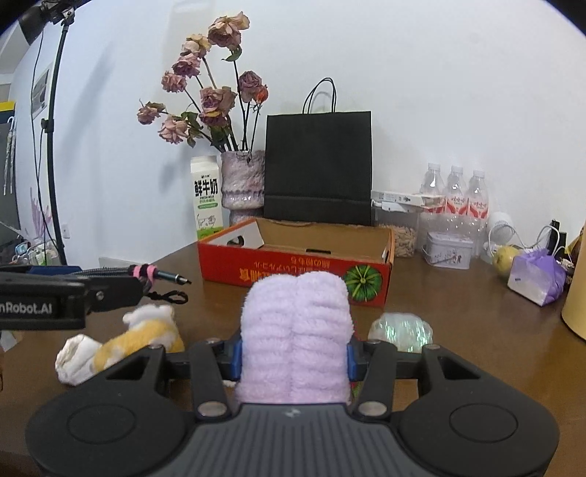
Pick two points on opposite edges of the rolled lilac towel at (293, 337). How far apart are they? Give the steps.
Physical span ~ 4.5 cm
Endpoints: (240, 334), (349, 341)
Span in pixels = sqrt((349 - 240)**2 + (341 - 334)**2) = 109 px
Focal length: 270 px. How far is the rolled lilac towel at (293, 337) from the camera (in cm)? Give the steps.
Distance from the camera = focal length * physical span / span in pixels = 270 * 4.5 / 109 = 11.1 cm
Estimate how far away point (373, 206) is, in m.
0.573
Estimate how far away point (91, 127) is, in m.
0.887
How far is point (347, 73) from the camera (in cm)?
57.3
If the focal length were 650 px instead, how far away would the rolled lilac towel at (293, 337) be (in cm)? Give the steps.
Distance from the camera = focal length * physical span / span in pixels = 650 * 4.5 / 109 = 26.8 cm
